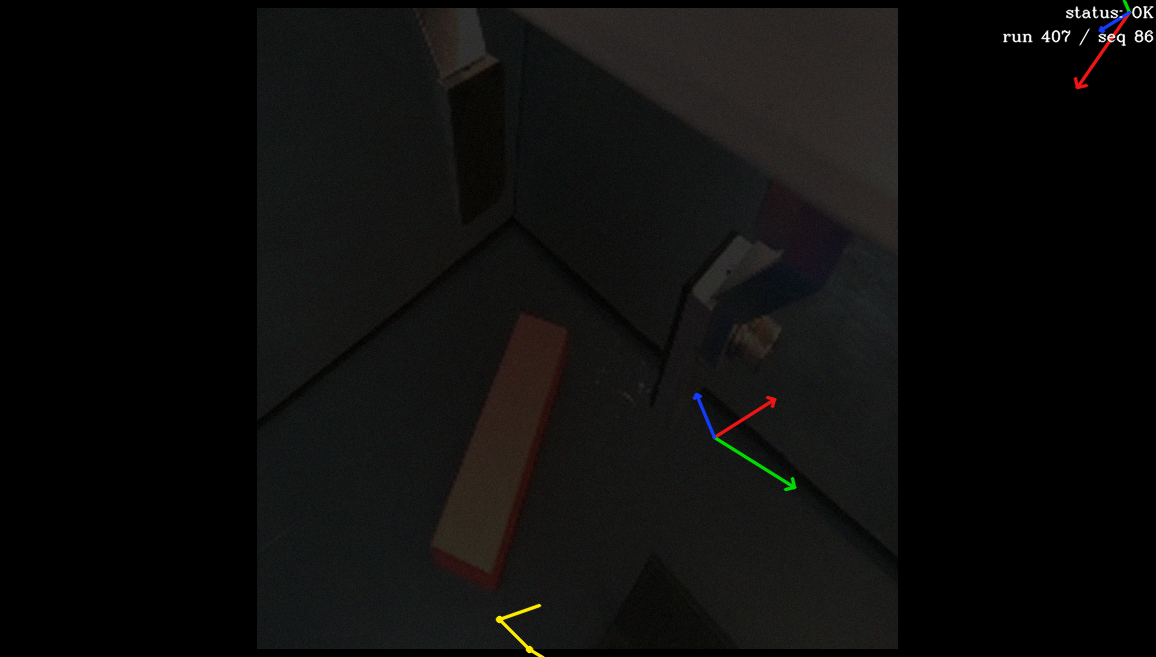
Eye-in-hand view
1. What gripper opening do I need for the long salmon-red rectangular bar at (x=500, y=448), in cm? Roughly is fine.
4
